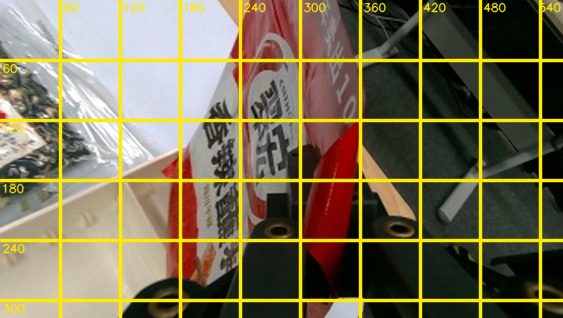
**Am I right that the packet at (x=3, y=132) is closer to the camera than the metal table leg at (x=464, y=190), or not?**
Yes.

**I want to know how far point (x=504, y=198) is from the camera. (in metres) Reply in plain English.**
Somewhere near 1.80 metres.

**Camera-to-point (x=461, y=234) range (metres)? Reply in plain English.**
Roughly 1.53 metres.

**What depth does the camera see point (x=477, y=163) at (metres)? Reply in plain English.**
Its depth is about 1.76 metres.

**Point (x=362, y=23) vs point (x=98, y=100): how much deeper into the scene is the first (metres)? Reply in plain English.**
Close to 1.51 metres.

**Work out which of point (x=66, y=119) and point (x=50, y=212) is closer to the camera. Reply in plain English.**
The nearer one is point (x=50, y=212).

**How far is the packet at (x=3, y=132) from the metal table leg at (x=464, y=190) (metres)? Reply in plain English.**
Estimated: 1.72 metres.

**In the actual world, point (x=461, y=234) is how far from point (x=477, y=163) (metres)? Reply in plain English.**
About 0.44 metres.

